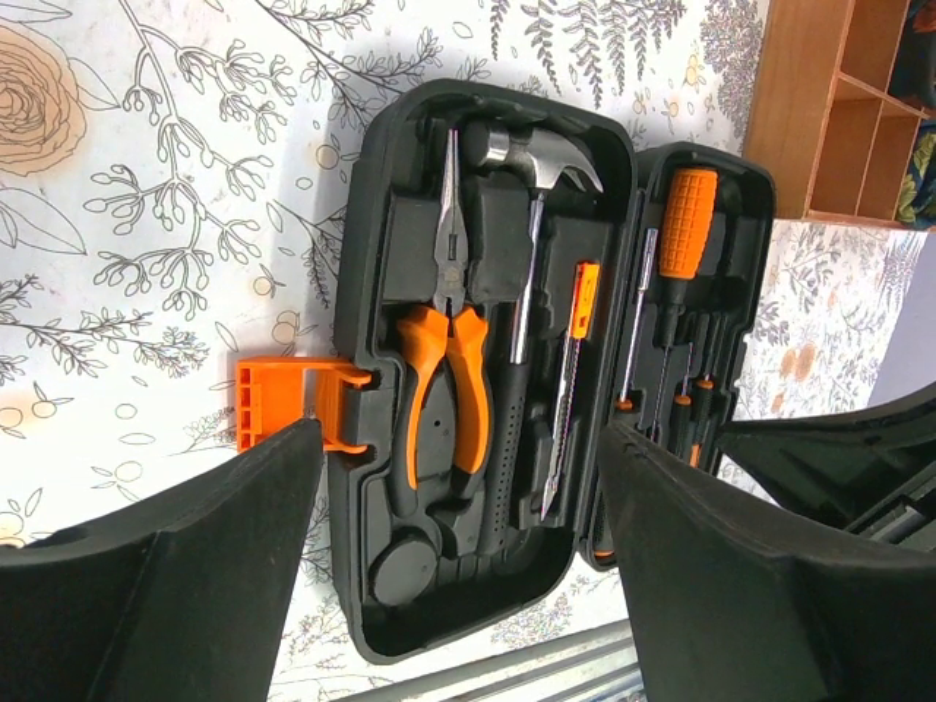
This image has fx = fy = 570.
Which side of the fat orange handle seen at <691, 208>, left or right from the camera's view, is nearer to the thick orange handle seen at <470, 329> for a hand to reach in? Left
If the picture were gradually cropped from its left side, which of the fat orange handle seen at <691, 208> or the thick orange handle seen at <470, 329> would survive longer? The fat orange handle
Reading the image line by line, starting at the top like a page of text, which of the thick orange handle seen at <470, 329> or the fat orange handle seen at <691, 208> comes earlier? The fat orange handle
